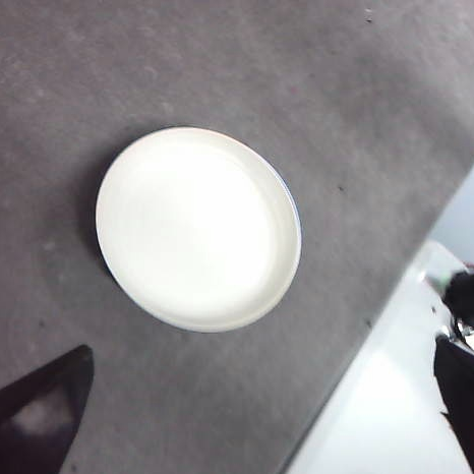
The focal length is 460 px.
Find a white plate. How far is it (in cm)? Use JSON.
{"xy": [196, 228], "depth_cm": 46.7}
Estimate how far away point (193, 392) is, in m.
0.433
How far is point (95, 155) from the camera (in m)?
0.451
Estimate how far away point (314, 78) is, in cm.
58.1
